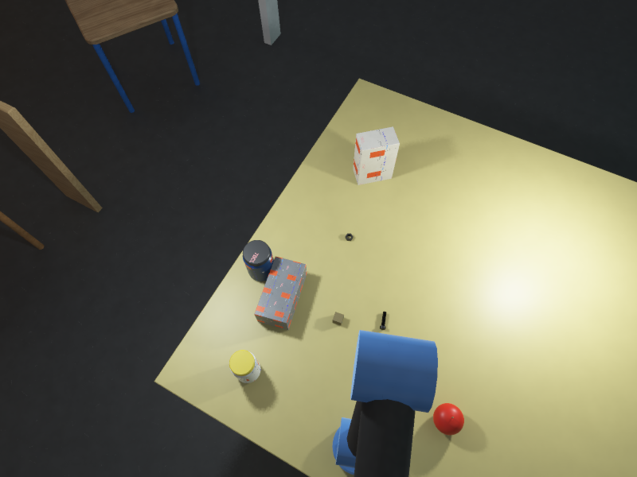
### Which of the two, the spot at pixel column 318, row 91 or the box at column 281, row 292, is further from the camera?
the spot at pixel column 318, row 91

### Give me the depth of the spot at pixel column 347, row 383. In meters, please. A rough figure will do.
around 1.09 m

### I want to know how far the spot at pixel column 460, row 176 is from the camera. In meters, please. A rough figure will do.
around 1.36 m

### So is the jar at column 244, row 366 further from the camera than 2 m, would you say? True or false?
false

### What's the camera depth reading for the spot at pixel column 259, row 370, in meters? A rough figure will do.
around 1.08 m

